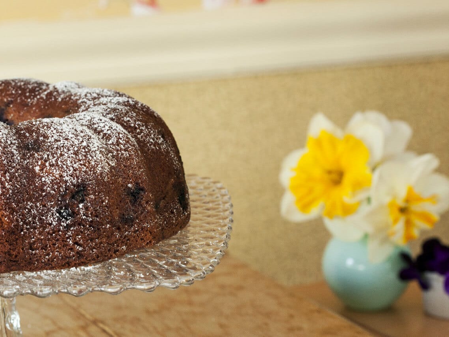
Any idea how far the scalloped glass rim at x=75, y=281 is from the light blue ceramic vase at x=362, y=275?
414 mm.
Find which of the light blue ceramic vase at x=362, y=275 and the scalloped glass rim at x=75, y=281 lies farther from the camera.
The light blue ceramic vase.
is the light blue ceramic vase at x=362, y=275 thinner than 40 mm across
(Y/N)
N.
